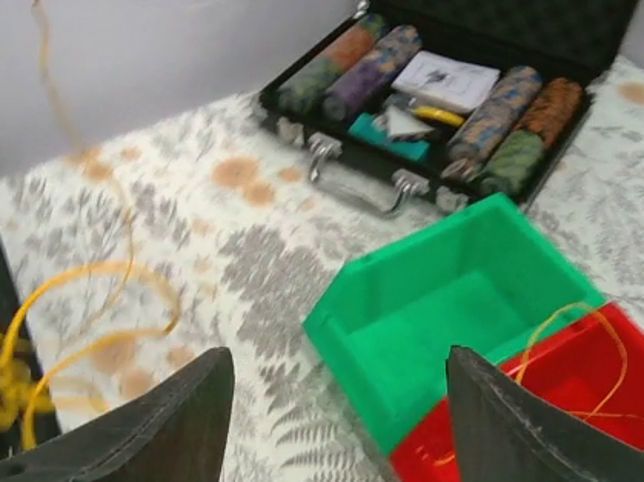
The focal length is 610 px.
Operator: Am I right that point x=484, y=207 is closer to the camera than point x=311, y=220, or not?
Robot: yes
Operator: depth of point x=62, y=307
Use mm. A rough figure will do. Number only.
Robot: 518
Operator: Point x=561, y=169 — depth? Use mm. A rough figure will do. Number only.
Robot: 595
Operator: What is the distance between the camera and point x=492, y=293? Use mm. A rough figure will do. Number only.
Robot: 499
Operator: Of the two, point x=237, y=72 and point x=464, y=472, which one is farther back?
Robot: point x=237, y=72
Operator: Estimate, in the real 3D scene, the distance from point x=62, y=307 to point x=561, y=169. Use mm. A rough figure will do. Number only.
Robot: 482
